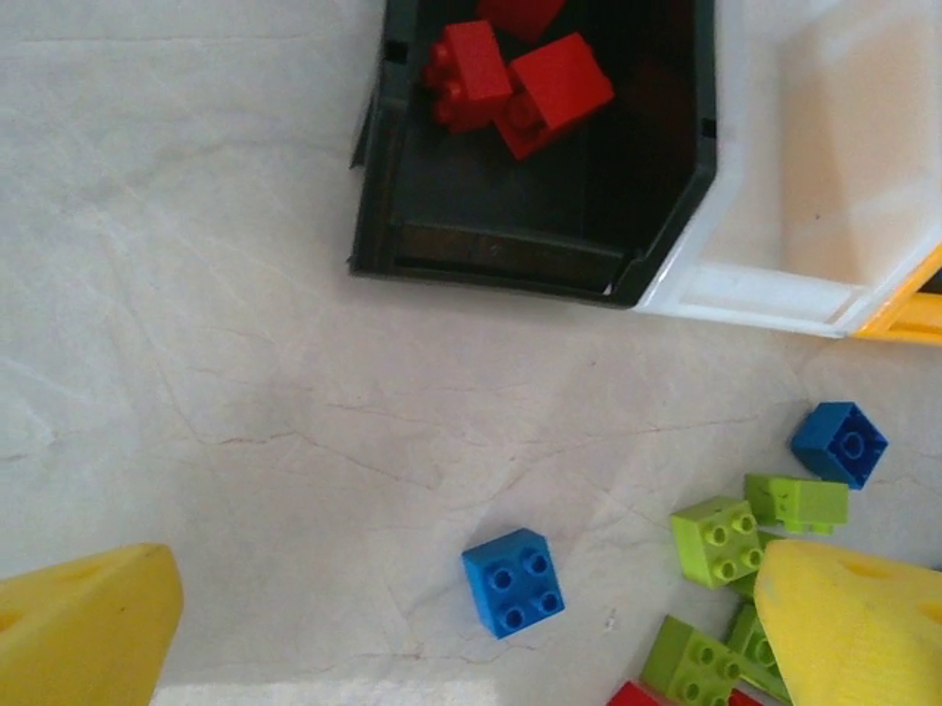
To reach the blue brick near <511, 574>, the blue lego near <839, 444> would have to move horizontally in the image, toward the left.
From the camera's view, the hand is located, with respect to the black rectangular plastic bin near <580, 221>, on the left.
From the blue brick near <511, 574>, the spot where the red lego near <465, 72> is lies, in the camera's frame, 18 millimetres left, 194 millimetres up and 1 millimetre forward.
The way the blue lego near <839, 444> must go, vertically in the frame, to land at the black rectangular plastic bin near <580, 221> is up.
